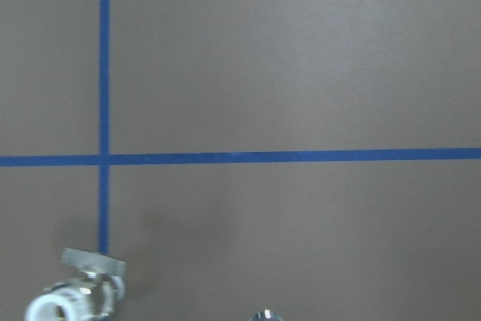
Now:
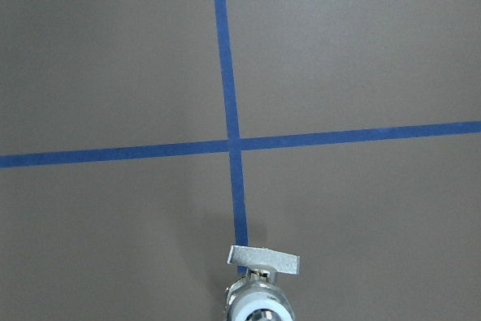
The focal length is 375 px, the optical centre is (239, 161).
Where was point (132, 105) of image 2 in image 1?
[23, 120]
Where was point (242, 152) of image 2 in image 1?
[110, 166]
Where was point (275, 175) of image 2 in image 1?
[136, 189]
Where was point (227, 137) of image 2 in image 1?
[97, 153]
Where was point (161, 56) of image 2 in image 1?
[50, 79]
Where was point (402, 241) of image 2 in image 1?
[241, 256]
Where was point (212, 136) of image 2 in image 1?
[86, 151]
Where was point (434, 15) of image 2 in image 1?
[295, 50]
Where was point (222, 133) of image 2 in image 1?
[93, 149]
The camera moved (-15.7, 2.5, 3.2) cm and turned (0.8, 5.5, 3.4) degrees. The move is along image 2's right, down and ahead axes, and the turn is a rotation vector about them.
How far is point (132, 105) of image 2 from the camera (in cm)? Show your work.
Same point in image 1: (23, 120)
Lens distortion: small
With the camera's turn undone = (23, 120) rotated by (-0.8, -5.5, -3.4) degrees = (-30, 138)
Shift in x = -30 - 132 = -162 px
Pixels from centre = -30 - 239 = -269 px
Depth = (focal length · move right - pixels from centre · move ahead) / shift = (375 · (-15.7) - (-269) · 3.2) / (-162) = (-5887.5 - (-860.8)) / (-162) = -5026.7 / (-162) = 31.0 cm
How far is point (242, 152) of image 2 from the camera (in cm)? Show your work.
Same point in image 1: (110, 166)
Lens distortion: small
With the camera's turn undone = (110, 166) rotated by (-0.8, -5.5, -3.4) degrees = (69, 181)
Shift in x = 69 - 242 = -173 px
Pixels from centre = 69 - 239 = -170 px
Depth = (focal length · move right - pixels from centre · move ahead) / shift = (375 · (-15.7) - (-170) · 3.2) / (-173) = (-5887.5 - (-544)) / (-173) = -5343.5 / (-173) = 30.9 cm
